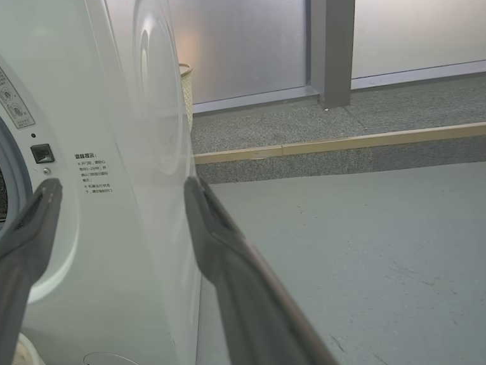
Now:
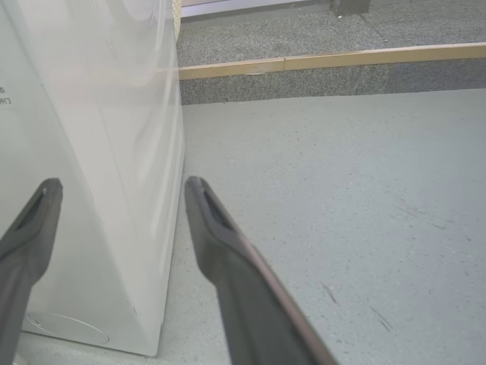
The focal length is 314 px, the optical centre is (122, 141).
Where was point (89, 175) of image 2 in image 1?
[147, 232]
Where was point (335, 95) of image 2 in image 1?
[331, 174]
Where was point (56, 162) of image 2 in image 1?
[131, 223]
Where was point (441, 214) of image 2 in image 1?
[428, 274]
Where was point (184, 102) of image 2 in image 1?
[201, 182]
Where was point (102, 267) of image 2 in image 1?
[152, 301]
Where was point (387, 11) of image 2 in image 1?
[366, 103]
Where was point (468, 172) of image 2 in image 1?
[450, 237]
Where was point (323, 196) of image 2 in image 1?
[326, 262]
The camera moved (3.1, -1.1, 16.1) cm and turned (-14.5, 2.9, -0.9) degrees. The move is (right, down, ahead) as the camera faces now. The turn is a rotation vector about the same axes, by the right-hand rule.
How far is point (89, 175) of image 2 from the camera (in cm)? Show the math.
Same point in image 1: (147, 232)
Lens distortion: small
Without the rotation = (147, 232) rotated by (14.5, -2.9, 0.9) degrees = (130, 150)
Disparity in x = 130 - 89 = 41 px
Pixels from centre = 130 - 122 = 8 px
Depth = (focal length * move right - pixels from centre * move ahead) / disparity = (314 * 3.1 - 8 * 16.1) / 41 = (973.4 - 128.8) / 41 = 844.6 / 41 = 20.6 cm
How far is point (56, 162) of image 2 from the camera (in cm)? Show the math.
Same point in image 1: (131, 223)
Lens distortion: small
Without the rotation = (131, 223) rotated by (14.5, -2.9, 0.9) degrees = (114, 142)
Disparity in x = 114 - 56 = 58 px
Pixels from centre = 114 - 122 = -8 px
Depth = (focal length * move right - pixels from centre * move ahead) / disparity = (314 * 3.1 - (-8) * 16.1) / 58 = (973.4 - (-128.8)) / 58 = 1102.2 / 58 = 19.0 cm
